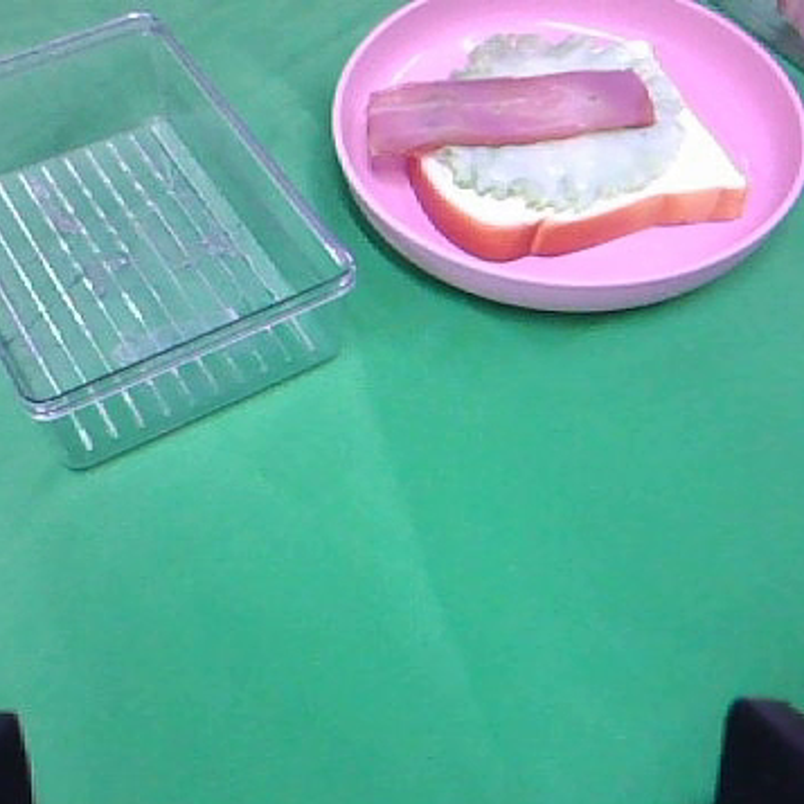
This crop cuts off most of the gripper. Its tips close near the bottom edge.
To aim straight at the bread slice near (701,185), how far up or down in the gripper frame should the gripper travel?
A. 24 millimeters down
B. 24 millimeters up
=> B. 24 millimeters up
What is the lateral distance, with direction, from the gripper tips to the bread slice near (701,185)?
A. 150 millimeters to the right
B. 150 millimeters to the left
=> A. 150 millimeters to the right
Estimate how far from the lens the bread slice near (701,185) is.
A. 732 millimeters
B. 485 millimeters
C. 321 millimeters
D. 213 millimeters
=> B. 485 millimeters
